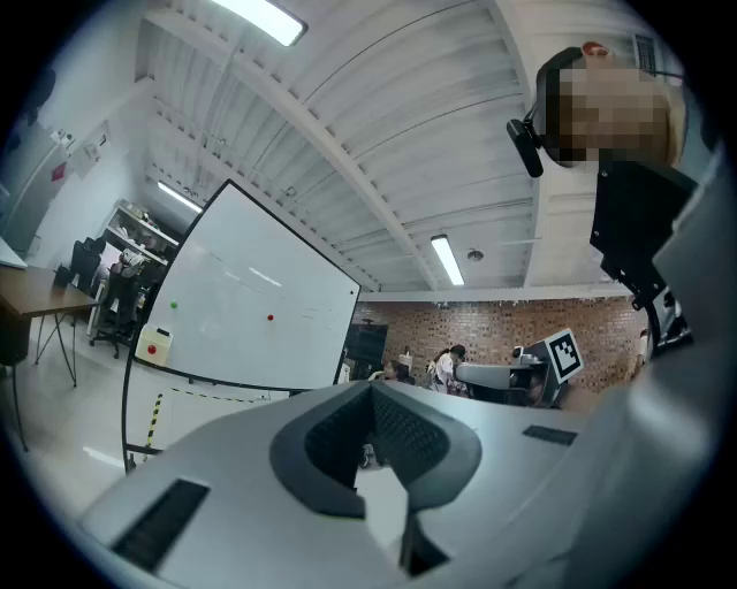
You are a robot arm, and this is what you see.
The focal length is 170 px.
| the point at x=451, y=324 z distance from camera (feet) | 12.2 |
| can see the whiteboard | Yes. |
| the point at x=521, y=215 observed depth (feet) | 6.3 |
